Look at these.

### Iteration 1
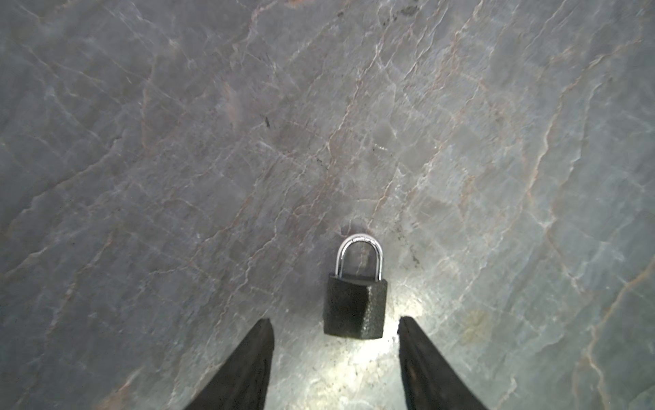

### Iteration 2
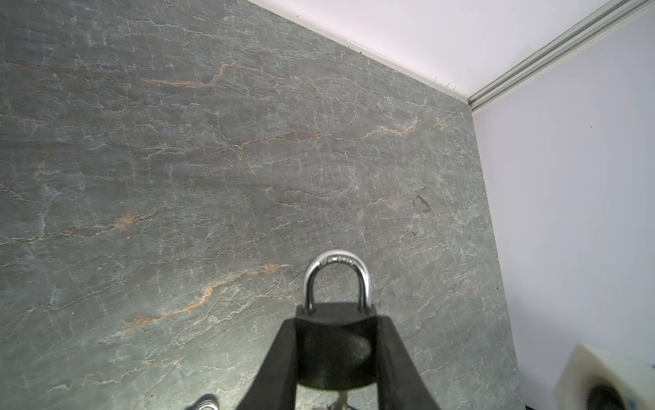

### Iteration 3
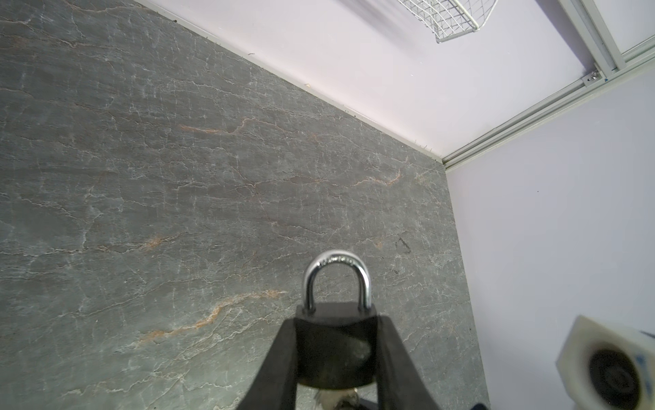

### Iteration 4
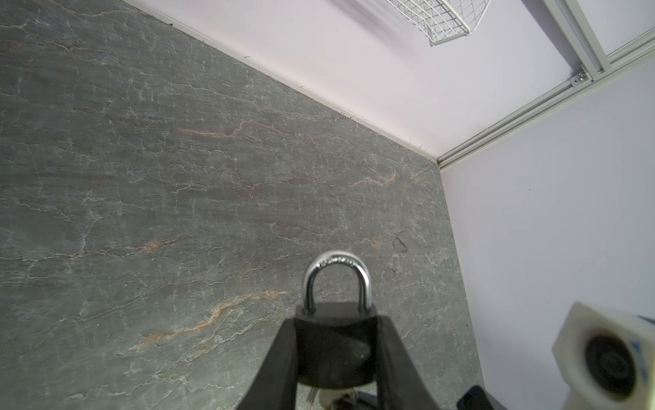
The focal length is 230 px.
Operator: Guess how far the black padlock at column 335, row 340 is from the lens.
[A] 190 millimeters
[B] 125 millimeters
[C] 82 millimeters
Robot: [C] 82 millimeters
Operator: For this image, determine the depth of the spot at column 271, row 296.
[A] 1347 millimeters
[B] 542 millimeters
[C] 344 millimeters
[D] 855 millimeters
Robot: [C] 344 millimeters
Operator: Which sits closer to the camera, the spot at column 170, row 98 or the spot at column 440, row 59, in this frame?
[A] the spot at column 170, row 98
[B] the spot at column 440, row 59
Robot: [A] the spot at column 170, row 98
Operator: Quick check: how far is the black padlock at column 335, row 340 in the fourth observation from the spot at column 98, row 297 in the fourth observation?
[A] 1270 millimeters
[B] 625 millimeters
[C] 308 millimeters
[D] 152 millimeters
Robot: [C] 308 millimeters
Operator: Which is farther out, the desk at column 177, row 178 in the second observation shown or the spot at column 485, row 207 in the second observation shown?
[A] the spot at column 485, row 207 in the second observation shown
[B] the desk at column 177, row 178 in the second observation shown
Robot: [A] the spot at column 485, row 207 in the second observation shown
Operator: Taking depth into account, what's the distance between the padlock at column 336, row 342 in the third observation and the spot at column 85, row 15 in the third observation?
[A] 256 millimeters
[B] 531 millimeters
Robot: [B] 531 millimeters
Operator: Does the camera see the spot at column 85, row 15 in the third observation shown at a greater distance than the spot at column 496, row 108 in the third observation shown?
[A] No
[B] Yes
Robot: [A] No
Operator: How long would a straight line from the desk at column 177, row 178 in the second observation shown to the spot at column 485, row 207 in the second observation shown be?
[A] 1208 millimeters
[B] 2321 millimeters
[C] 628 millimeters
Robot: [C] 628 millimeters
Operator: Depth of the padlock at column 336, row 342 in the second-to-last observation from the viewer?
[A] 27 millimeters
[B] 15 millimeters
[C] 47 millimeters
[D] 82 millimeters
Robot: [D] 82 millimeters
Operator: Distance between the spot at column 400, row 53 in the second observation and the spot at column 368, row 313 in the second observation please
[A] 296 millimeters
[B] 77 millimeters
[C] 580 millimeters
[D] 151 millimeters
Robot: [C] 580 millimeters
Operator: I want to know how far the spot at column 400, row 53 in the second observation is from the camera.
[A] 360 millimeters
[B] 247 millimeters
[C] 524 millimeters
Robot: [C] 524 millimeters
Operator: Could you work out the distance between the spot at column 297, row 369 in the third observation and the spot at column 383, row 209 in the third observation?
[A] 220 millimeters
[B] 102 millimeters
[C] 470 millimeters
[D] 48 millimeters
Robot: [C] 470 millimeters
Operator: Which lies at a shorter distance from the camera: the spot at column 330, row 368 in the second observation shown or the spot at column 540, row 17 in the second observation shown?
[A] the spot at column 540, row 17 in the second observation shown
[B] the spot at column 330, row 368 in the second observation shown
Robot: [B] the spot at column 330, row 368 in the second observation shown
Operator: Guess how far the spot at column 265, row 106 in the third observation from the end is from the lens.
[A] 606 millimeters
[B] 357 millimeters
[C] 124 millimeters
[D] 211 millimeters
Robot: [B] 357 millimeters
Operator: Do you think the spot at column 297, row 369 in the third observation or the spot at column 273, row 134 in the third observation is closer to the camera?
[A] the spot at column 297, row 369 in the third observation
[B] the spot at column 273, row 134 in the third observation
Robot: [A] the spot at column 297, row 369 in the third observation
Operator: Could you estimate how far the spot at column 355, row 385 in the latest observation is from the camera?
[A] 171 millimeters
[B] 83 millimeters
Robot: [B] 83 millimeters
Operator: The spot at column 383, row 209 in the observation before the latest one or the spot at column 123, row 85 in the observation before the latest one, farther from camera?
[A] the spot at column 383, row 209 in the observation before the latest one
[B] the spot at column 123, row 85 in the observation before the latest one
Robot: [A] the spot at column 383, row 209 in the observation before the latest one
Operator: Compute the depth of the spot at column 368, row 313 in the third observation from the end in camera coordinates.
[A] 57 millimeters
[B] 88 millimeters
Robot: [B] 88 millimeters
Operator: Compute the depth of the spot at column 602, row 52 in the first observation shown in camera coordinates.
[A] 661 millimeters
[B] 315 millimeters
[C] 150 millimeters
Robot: [C] 150 millimeters
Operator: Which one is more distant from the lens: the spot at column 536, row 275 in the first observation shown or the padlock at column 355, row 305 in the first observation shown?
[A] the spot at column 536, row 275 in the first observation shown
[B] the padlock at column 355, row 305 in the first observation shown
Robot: [A] the spot at column 536, row 275 in the first observation shown
